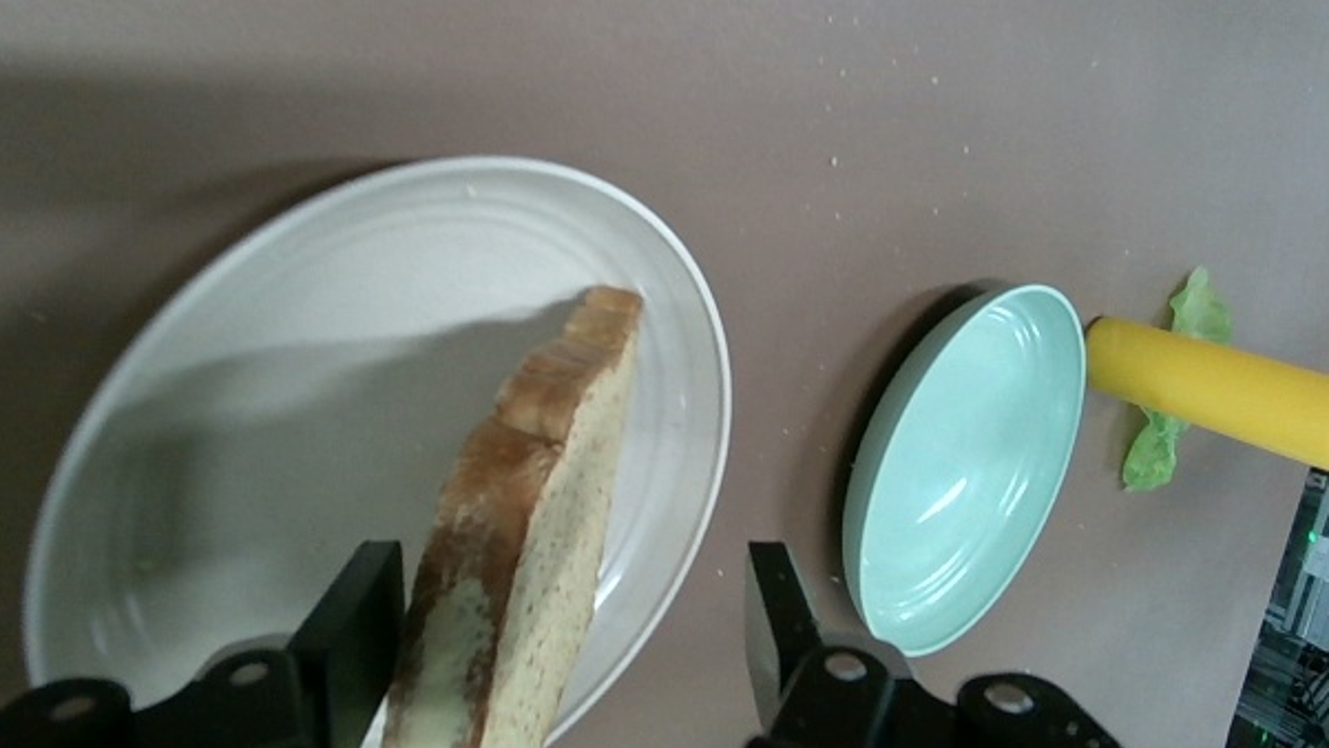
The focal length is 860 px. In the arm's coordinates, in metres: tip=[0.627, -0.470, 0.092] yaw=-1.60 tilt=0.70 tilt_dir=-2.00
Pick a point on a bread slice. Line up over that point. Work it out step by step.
Bread slice: pixel (505, 578)
Spot straight below the gripper: (546, 552)
Offset right in the image: about -0.018 m
Offset up in the image: about 0.014 m (as if seen from straight overhead; perspective puts the point's pixel below the landing spot)
Image right, in the arm's axes = (cos(yaw), sin(yaw)) = (cos(-1.60), sin(-1.60)) = (-0.029, -1.000)
Image up, in the arm's axes = (-sin(yaw), cos(yaw)) = (1.000, -0.029)
Move = offset right * image right + offset up * image up = -0.018 * (-0.029, -1.000) + 0.014 * (1.000, -0.029) = (0.015, 0.018) m
Goal = tip + move = (0.627, -0.470) + (0.015, 0.018) = (0.642, -0.452) m
Distance to move = sqrt(0.015^2 + 0.018^2) = 0.023 m
Lined up before the move (within 0.02 m)? 0.023 >= 0.02, so no
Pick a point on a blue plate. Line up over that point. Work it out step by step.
Blue plate: pixel (967, 445)
Spot straight below the gripper: (546, 552)
Offset right in the image: about 0.329 m
Offset up in the image: about -0.152 m (as if seen from straight overhead; perspective puts the point's pixel above the landing spot)
Image right, in the arm's axes = (cos(yaw), sin(yaw)) = (cos(-1.60), sin(-1.60)) = (-0.029, -1.000)
Image up, in the arm's axes = (-sin(yaw), cos(yaw)) = (1.000, -0.029)
Move = offset right * image right + offset up * image up = 0.329 * (-0.029, -1.000) + (-0.152) * (1.000, -0.029) = (-0.162, -0.325) m
Goal = tip + move = (0.627, -0.470) + (-0.162, -0.325) = (0.465, -0.795) m
Distance to move = sqrt((-0.162)^2 + (-0.325)^2) = 0.363 m
Lined up before the move (within 0.02 m)? 0.363 >= 0.02, so no
